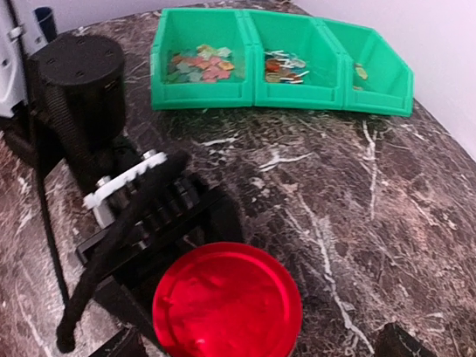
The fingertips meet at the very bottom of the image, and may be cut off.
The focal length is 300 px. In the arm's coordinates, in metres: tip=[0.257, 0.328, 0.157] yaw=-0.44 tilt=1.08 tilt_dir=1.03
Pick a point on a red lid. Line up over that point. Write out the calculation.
Red lid: pixel (226, 312)
Going straight down, the gripper lands at: (252, 349)
Error right in the image ≈ -0.011 m
Error up in the image ≈ 0.015 m
Image right, in the arm's axes = (cos(yaw), sin(yaw)) = (cos(-0.44), sin(-0.44)) = (0.905, -0.426)
Image up, in the arm's axes = (-sin(yaw), cos(yaw)) = (0.426, 0.905)
Move = error right × image right + error up × image up = -0.011 × (0.905, -0.426) + 0.015 × (0.426, 0.905) = (-0.004, 0.018) m
Goal = tip + move = (0.257, 0.328) + (-0.004, 0.018) = (0.253, 0.346) m
Distance to move = √((-0.004)² + 0.018²) = 0.018 m
Lined up before the move (within 0.02 m)? 0.018 < 0.02, so yes
